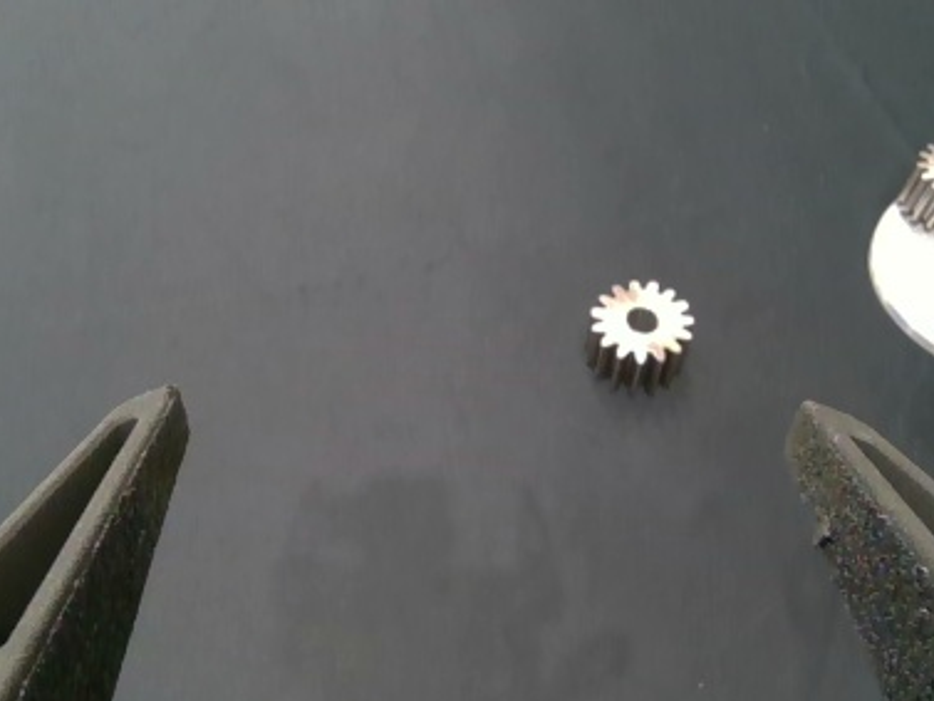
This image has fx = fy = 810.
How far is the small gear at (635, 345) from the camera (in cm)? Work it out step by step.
Physical size ≈ 5.4 cm
Edges: (627, 387), (649, 283)
Apparent size = √((649 - 627)² + (387 - 283)²) = 106 px
Depth = focal length × physical size / apparent size = 810 × 5.4 / 106 = 41.3 cm
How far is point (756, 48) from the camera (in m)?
0.544
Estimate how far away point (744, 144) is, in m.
0.502
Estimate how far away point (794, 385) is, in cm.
41.6
